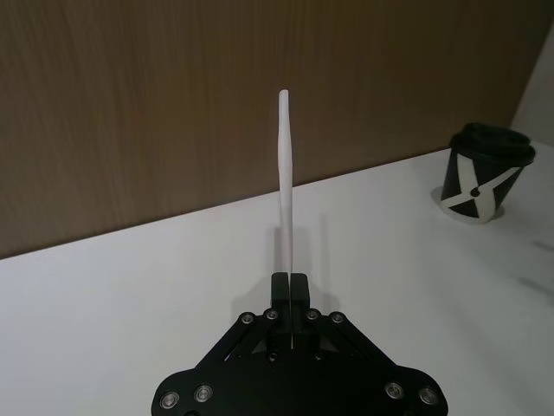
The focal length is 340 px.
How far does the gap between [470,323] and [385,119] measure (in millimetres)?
333

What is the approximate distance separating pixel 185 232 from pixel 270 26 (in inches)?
9.59

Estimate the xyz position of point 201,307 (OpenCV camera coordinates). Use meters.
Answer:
(-0.065, 0.085, 0.295)

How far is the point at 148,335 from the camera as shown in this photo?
10.58 inches

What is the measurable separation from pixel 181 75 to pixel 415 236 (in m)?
0.314

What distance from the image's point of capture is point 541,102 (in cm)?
68.4

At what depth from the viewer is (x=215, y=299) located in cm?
30.4

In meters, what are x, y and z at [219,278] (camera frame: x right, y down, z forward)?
(-0.054, 0.066, 0.327)

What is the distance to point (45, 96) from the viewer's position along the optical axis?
0.291 m

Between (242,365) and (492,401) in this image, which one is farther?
(492,401)

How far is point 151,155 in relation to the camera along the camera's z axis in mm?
365

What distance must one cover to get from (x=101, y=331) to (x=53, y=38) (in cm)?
24.1

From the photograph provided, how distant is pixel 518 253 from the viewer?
1.263ft

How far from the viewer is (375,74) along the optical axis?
0.471m

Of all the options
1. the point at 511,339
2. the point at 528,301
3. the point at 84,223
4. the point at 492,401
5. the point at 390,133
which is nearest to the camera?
the point at 492,401

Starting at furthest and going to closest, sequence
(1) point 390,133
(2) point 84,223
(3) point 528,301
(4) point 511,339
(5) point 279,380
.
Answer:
1. (1) point 390,133
2. (2) point 84,223
3. (3) point 528,301
4. (4) point 511,339
5. (5) point 279,380

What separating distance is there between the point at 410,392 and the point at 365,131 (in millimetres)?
455

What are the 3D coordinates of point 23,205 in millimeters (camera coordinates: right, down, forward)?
(-243, -4, 324)

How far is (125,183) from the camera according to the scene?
0.364 m

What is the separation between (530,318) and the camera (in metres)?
0.304

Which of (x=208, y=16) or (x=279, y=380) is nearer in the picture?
(x=279, y=380)

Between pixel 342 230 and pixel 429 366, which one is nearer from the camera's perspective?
pixel 429 366

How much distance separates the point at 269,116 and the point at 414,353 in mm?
296
